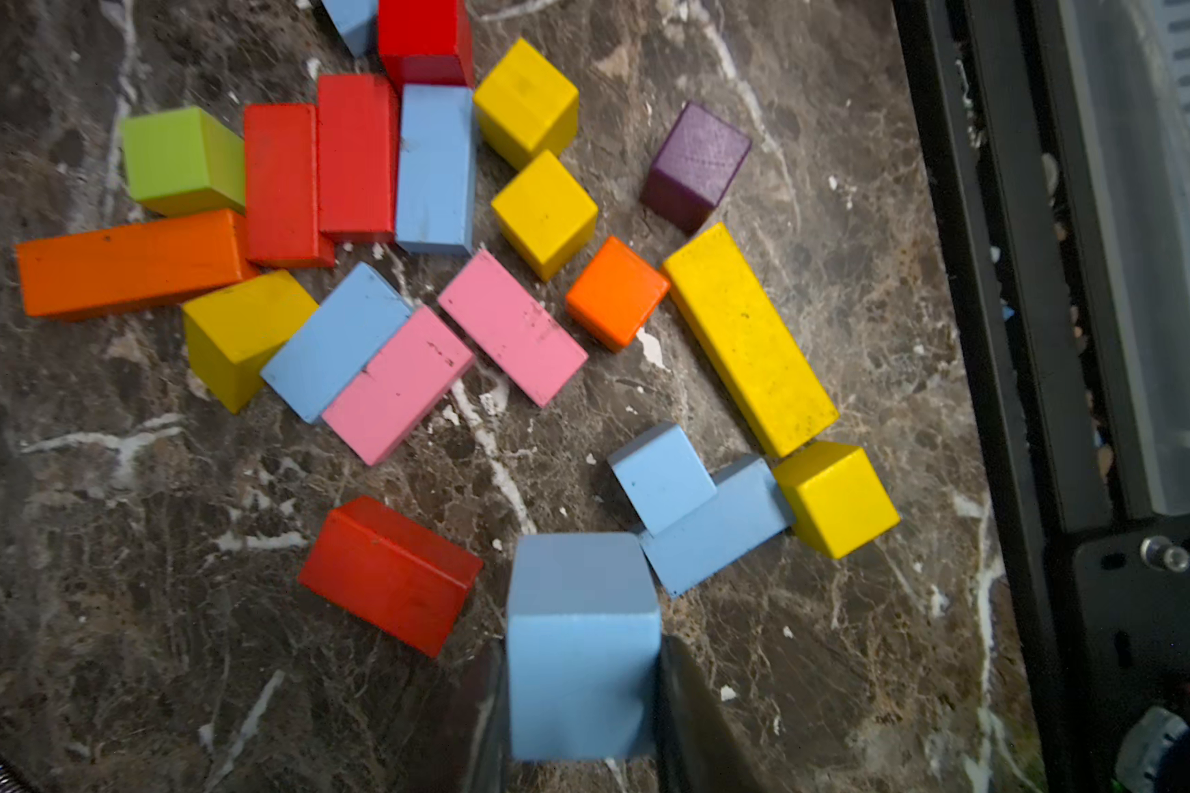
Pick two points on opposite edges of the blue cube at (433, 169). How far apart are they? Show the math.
Real size ≈ 3.1 cm
Opposite edges: (398, 168), (474, 171)
Size in pixels = √((474 − 398)² + (171 − 168)²) = 76 px
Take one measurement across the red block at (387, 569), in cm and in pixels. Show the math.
Real size ≈ 5.8 cm
Opposite edges: (320, 532), (460, 609)
Size in pixels = √((460 − 320)² + (609 − 532)²) = 160 px
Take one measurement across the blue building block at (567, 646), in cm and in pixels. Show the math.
Real size ≈ 2.8 cm
Opposite edges: (506, 648), (660, 645)
Size in pixels = √((660 − 506)² + (648 − 645)²) = 154 px
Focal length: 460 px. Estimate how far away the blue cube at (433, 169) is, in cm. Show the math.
Distance from the camera = focal length × real size / size in pixels = 460 × 3.1 / 76 = 18.8 cm
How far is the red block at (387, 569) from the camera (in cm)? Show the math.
Distance from the camera = focal length × real size / size in pixels = 460 × 5.8 / 160 = 16.7 cm
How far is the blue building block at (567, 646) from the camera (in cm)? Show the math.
Distance from the camera = focal length × real size / size in pixels = 460 × 2.8 / 154 = 8.4 cm
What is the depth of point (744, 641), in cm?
20.1
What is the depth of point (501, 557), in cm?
20.0
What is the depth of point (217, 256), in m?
0.185
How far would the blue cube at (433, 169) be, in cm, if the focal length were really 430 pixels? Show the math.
Distance from the camera = focal length × real size / size in pixels = 430 × 3.1 / 76 = 17.5 cm
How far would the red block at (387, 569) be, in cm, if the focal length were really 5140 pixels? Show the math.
Distance from the camera = focal length × real size / size in pixels = 5140 × 5.8 / 160 = 186.3 cm
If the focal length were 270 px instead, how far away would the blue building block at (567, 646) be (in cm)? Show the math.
Distance from the camera = focal length × real size / size in pixels = 270 × 2.8 / 154 = 4.9 cm
